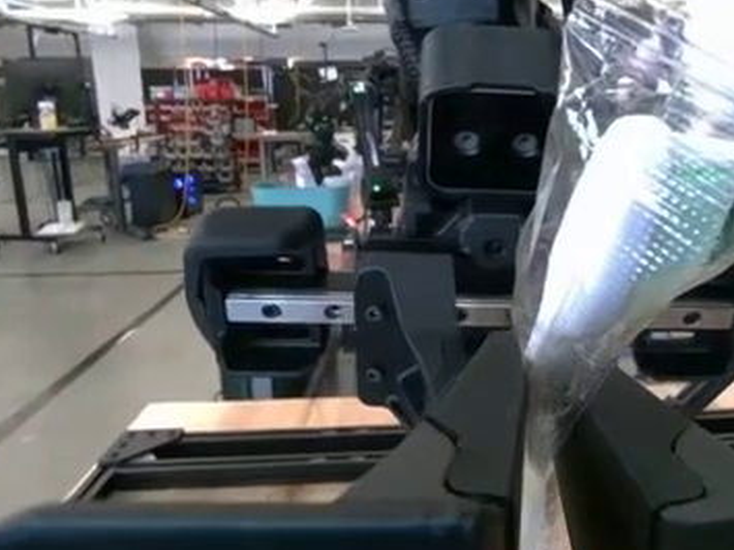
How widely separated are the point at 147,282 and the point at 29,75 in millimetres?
1978

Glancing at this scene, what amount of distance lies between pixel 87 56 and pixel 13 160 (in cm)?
94.5

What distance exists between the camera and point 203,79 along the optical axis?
210.21 inches

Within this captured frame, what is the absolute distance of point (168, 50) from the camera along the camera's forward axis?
17.587 feet

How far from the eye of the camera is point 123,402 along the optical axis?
2.93 metres

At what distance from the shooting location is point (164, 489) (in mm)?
655

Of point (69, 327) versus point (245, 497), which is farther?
point (69, 327)

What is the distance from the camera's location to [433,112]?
21.0cm

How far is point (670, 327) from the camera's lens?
224 millimetres

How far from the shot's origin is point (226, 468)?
0.66 metres

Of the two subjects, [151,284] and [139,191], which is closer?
[151,284]

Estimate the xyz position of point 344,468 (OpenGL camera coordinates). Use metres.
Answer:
(-0.019, -0.182, -0.646)

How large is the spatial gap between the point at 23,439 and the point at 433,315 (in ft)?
9.32

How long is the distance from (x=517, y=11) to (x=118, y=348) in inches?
138.95

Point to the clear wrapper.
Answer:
[538,371]

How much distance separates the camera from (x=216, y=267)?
0.732 feet

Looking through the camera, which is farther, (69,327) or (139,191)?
(139,191)

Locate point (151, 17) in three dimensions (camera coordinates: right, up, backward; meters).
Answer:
(-1.578, 1.929, -5.263)
